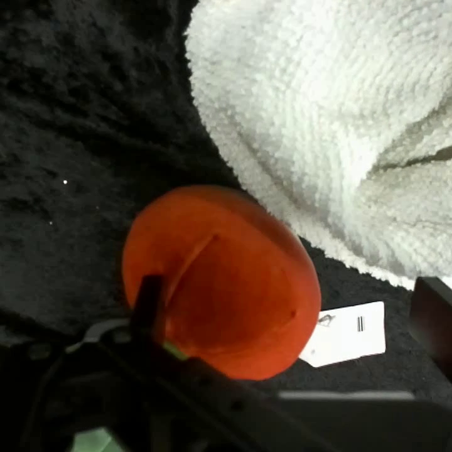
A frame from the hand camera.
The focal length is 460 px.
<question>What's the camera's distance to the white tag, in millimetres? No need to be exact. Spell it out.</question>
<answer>two hundred forty-five millimetres</answer>
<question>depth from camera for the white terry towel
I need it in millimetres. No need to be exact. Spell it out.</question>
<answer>one hundred sixty-one millimetres</answer>
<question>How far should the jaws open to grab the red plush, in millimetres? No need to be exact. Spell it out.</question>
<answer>eighty millimetres</answer>
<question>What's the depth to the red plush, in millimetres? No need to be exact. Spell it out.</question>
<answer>one hundred sixty-one millimetres</answer>
